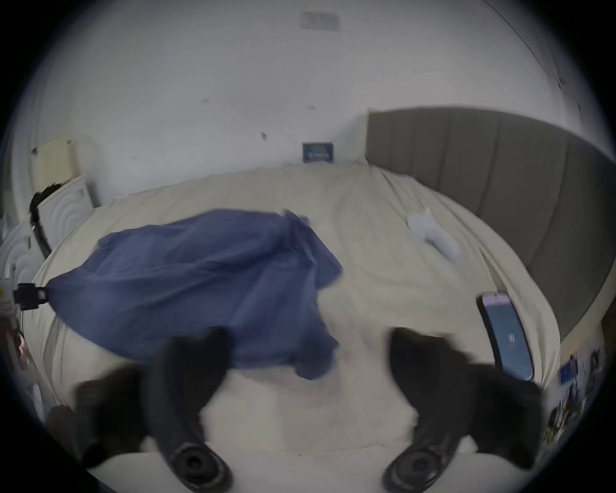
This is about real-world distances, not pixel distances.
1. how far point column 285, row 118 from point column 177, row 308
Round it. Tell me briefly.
Looks like 105 cm.
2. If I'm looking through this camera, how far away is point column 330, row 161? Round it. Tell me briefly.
It's 103 cm away.
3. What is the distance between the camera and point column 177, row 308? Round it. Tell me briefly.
About 20 cm.
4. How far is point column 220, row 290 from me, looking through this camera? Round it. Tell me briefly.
It's 22 cm away.
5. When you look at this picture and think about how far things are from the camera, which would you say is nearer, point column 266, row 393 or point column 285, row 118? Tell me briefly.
Closer: point column 266, row 393
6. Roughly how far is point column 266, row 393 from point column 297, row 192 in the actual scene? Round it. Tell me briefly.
That's roughly 46 cm.
